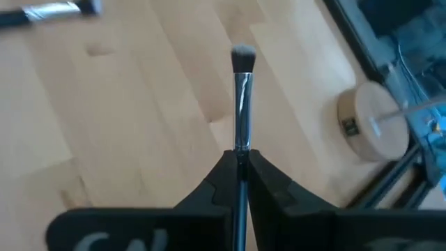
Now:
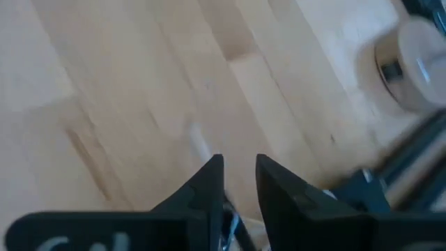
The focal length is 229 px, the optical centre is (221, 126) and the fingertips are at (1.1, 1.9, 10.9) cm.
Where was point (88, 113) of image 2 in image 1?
[82, 175]
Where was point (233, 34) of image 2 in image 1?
[214, 99]
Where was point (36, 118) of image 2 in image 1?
[33, 182]
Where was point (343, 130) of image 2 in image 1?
[309, 180]
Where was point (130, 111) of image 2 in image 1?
[120, 172]
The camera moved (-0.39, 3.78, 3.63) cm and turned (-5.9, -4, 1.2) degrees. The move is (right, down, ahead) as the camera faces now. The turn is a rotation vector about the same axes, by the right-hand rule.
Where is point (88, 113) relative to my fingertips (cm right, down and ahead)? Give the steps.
In image 1: (82, 175)
Lens distortion: small
Without the rotation = (82, 175) rotated by (5.9, 4, -1.2) degrees = (106, 152)
Shift in y = 152 - 113 = 39 px
Pixels from centre = 152 - 126 = 26 px
Depth = (focal length * move down - pixels from centre * move ahead) / shift = (229 * 3.78 - 26 * 3.63) / 39 = (865.62 - 94.38) / 39 = 771.24 / 39 = 19.8 cm
Right of the camera = (x - centre x) * depth / focal length = (88 - 221) * 19.8 / 229 = -11.5 cm
Down from the camera = (y - centre y) * depth / focal length = (113 - 126) * 19.8 / 229 = -1.1 cm
From the fingertips = (right, down, depth) - fingertips = (-11.5, -1.1, 19.8) - (1.1, 1.9, 10.9) = (-12.6, -3.0, 8.9) cm
Between the fingers? no
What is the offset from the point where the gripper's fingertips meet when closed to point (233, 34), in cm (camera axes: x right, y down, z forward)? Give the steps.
In image 1: (214, 99)
Lens distortion: small
Without the rotation = (214, 99) rotated by (5.9, 4, -1.2) degrees = (229, 75)
Shift in y = 75 - 34 = 41 px
Pixels from centre = 75 - 126 = -51 px
Depth = (focal length * move down - pixels from centre * move ahead) / shift = (229 * 3.78 - (-51) * 3.63) / 41 = (865.62 - (-185.13)) / 41 = 1050.75 / 41 = 25.6 cm
Right of the camera = (x - centre x) * depth / focal length = (233 - 221) * 25.6 / 229 = 1.3 cm
Down from the camera = (y - centre y) * depth / focal length = (34 - 126) * 25.6 / 229 = -10.3 cm
From the fingertips = (right, down, depth) - fingertips = (1.3, -10.3, 25.6) - (1.1, 1.9, 10.9) = (0.2, -12.2, 14.7) cm
Between the fingers? no
